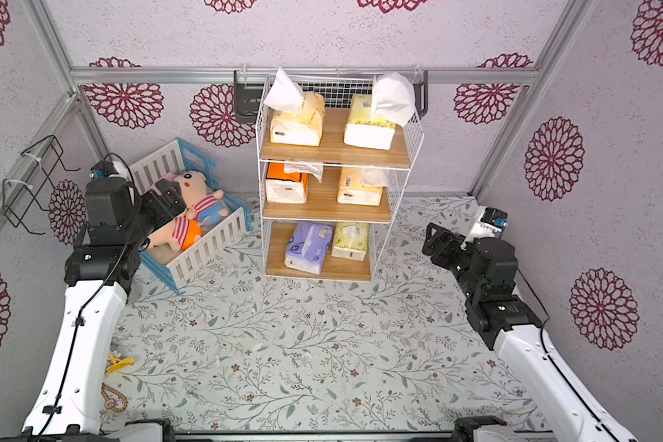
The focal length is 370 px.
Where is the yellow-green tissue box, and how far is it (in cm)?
(373, 118), 71.7 cm
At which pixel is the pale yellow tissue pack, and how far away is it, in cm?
(364, 186), 83.7 cm
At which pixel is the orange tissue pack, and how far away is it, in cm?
(286, 182), 83.1 cm
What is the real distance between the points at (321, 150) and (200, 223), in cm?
44.2
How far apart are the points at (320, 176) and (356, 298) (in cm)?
35.7
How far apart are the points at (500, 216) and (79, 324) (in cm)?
69.0
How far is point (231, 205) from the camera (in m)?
1.125
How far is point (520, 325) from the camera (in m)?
0.553
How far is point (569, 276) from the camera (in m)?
0.887
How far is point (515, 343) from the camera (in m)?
0.532
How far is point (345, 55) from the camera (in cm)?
93.6
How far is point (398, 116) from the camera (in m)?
0.710
